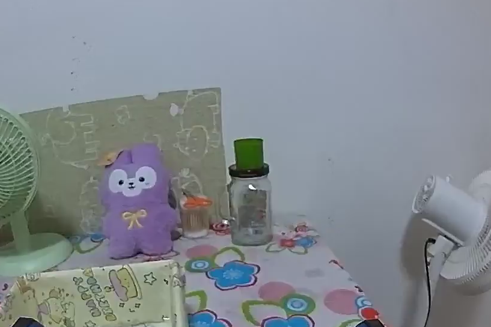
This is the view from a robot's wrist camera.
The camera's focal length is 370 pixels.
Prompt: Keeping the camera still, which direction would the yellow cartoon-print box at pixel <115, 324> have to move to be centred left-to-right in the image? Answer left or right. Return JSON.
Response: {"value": "right"}

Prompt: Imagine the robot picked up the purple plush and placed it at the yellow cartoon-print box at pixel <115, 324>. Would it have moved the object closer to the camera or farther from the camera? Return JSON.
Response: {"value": "closer"}

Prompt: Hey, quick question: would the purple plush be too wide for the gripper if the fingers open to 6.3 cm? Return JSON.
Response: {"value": true}

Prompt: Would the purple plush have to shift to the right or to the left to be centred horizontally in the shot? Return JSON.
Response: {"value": "right"}

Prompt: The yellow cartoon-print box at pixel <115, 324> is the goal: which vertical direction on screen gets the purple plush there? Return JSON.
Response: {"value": "down"}

